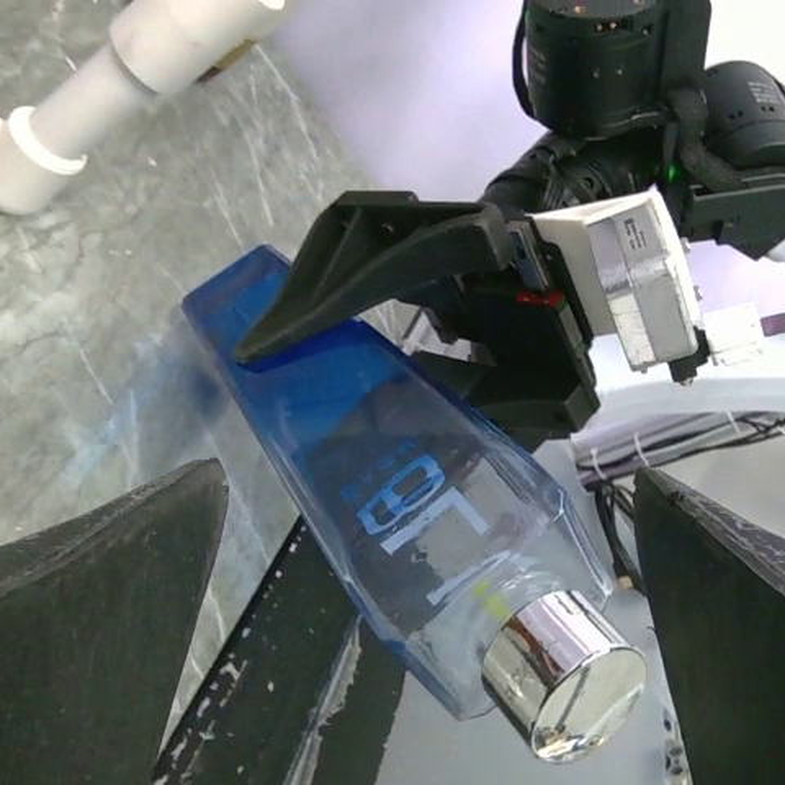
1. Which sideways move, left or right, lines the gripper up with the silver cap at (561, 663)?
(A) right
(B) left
A
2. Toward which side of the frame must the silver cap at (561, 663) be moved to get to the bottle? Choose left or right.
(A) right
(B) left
B
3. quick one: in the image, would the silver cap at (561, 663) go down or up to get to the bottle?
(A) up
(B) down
A
